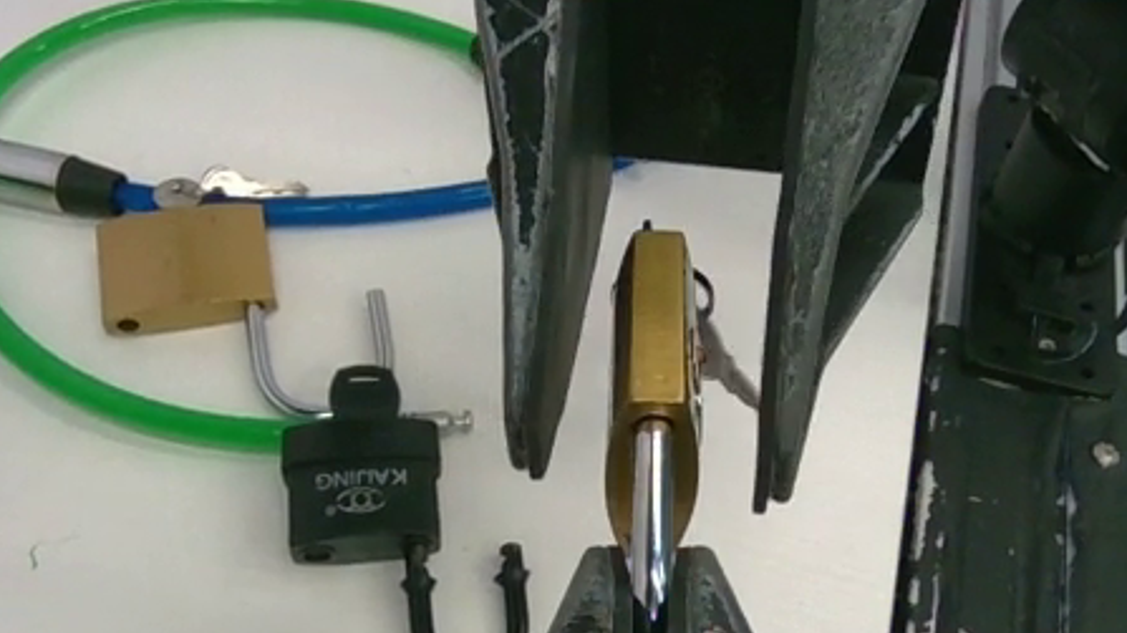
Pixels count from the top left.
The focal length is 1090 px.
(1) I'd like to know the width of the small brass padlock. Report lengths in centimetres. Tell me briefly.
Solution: Somewhere near 6.6 centimeters.
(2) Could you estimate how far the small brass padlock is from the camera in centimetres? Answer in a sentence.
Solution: The depth is 44.7 centimeters.
